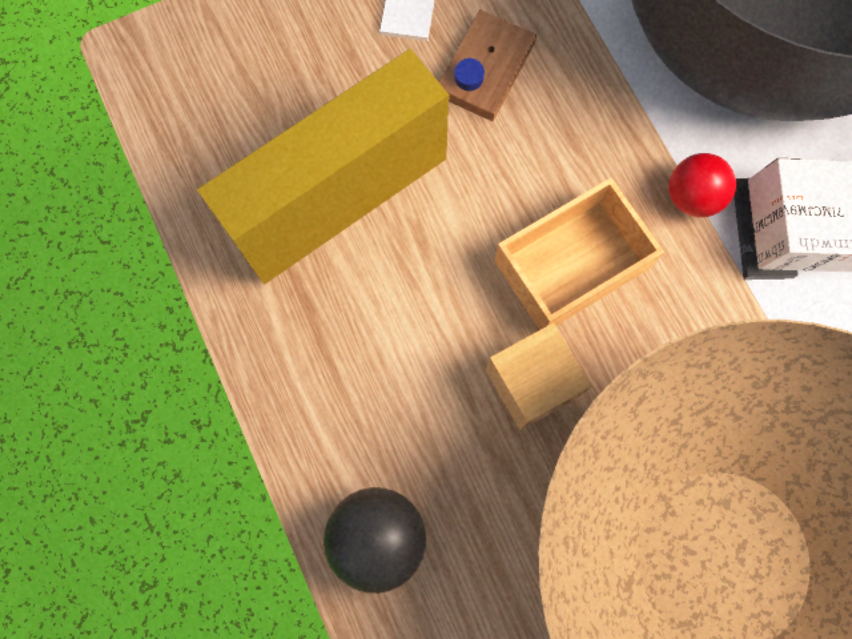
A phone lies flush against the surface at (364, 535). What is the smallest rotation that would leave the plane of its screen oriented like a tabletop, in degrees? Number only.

10

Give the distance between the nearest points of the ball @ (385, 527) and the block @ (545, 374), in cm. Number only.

7.7

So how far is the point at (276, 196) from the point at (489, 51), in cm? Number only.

20.0

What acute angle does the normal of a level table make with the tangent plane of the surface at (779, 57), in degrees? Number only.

1

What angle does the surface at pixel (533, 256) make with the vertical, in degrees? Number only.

90

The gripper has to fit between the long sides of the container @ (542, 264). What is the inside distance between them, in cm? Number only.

5.0

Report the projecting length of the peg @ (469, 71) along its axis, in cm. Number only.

0.8

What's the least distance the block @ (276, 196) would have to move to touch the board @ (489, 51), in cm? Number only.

2.2

